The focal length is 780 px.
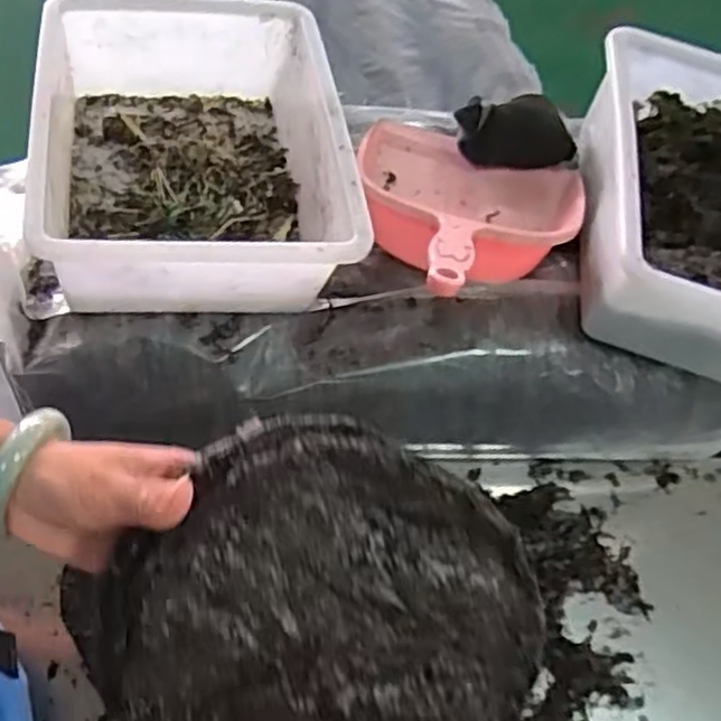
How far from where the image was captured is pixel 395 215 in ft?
2.328

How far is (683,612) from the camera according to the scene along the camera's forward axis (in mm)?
847

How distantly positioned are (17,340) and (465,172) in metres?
0.485

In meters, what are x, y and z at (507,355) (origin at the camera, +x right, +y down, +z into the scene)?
(0.126, -0.007, 0.767)

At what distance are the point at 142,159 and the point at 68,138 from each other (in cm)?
8.1

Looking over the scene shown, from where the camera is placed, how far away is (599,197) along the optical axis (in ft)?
2.753

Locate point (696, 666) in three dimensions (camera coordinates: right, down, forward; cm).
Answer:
(29.4, 27.8, 82.2)

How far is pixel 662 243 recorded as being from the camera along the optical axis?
2.577 ft

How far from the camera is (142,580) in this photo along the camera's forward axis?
0.348 meters

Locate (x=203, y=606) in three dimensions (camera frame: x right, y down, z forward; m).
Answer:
(-0.075, 0.113, 0.359)

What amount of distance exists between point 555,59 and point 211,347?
4.741ft

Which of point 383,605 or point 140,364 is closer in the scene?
point 383,605

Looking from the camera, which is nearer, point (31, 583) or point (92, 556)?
point (92, 556)

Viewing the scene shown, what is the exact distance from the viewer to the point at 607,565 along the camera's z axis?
0.848 metres

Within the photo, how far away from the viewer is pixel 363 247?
0.625 meters

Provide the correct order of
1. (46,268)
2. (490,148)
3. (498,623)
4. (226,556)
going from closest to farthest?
(226,556), (498,623), (46,268), (490,148)

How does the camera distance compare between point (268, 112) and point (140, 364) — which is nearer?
point (140, 364)

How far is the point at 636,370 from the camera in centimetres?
81.2

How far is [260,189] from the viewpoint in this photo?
30.64 inches

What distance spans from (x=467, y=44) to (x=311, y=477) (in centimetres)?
150.0

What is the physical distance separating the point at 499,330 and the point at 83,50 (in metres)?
0.507

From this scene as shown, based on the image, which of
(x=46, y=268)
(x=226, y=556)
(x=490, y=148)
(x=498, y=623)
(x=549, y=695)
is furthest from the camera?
(x=490, y=148)

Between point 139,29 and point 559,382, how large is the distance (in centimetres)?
54.3
